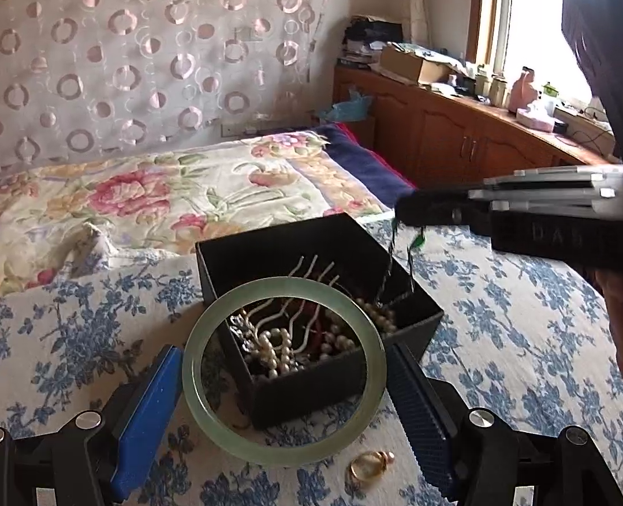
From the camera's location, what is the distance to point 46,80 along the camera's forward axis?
1.31 meters

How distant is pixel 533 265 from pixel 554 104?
1418mm

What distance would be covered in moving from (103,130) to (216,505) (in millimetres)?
2018

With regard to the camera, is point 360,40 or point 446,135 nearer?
point 446,135

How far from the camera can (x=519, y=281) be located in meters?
0.33

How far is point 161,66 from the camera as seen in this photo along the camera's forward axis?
5.285ft

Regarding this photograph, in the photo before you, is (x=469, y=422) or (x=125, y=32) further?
(x=125, y=32)

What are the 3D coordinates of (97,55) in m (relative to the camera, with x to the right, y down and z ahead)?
(-1.092, -1.043, 1.391)

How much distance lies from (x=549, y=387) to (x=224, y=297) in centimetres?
26.4

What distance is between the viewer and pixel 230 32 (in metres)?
1.66

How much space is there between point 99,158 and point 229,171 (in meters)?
1.12

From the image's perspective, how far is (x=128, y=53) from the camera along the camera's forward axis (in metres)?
1.48

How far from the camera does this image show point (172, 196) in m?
0.99

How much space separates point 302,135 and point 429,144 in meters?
0.64

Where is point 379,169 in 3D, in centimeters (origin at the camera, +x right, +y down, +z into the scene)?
(24.0, -29.2, 121.6)

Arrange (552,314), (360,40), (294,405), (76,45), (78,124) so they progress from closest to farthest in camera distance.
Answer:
(294,405), (552,314), (76,45), (78,124), (360,40)

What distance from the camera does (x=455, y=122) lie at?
1.43 metres

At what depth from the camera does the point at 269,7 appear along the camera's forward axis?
165.9cm

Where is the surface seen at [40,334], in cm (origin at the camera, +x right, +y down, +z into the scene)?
(-22.1, 6.7, 22.4)

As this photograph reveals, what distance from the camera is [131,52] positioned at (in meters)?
1.48

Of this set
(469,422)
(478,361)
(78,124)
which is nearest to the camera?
(469,422)

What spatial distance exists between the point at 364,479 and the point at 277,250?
17.7 centimetres

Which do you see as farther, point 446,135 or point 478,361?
point 446,135
